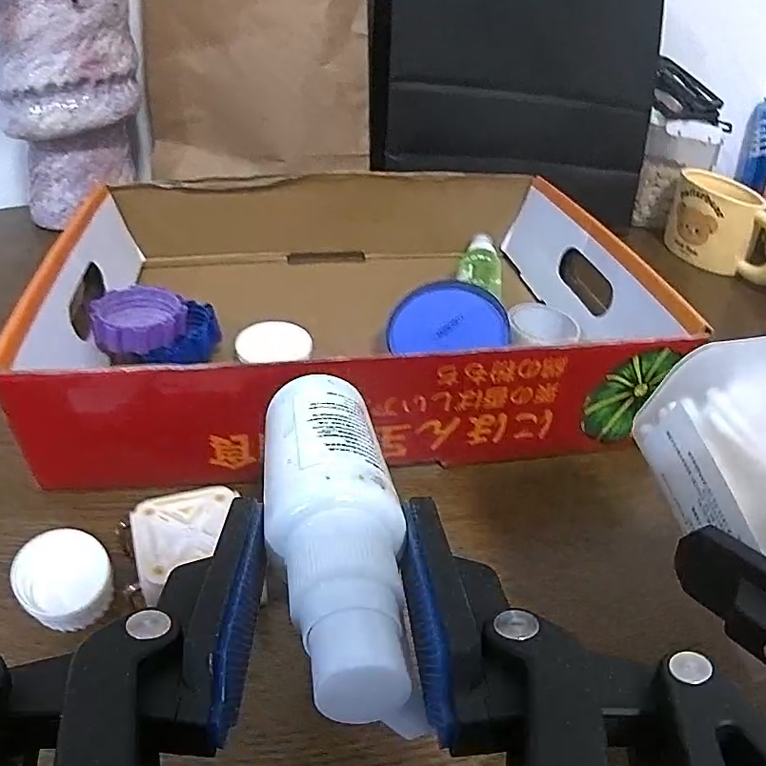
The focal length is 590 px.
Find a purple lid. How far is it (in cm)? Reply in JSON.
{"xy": [141, 318], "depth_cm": 29.8}
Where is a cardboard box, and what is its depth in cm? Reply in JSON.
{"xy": [326, 253], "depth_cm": 43.8}
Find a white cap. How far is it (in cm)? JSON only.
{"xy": [61, 572], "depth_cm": 19.5}
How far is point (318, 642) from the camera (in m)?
0.081
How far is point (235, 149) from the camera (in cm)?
50.2
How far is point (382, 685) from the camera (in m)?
0.075
